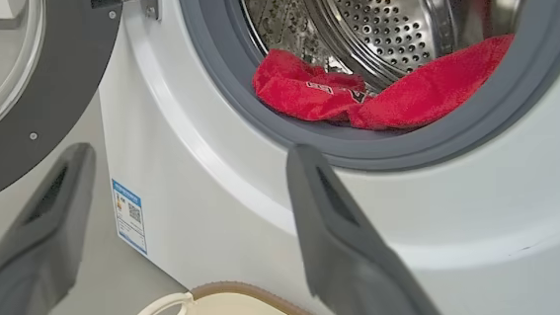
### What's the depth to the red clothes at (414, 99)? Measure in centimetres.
The red clothes at (414, 99) sits about 41.8 cm away.

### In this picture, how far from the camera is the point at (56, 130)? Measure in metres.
Around 0.456 m.

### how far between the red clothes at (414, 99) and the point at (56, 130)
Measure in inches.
That's roughly 13.0 in.

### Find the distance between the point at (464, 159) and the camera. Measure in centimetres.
The depth is 37.1 cm.

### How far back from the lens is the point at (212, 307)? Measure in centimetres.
Approximately 51.8 cm.

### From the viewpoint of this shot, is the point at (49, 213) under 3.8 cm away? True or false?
False

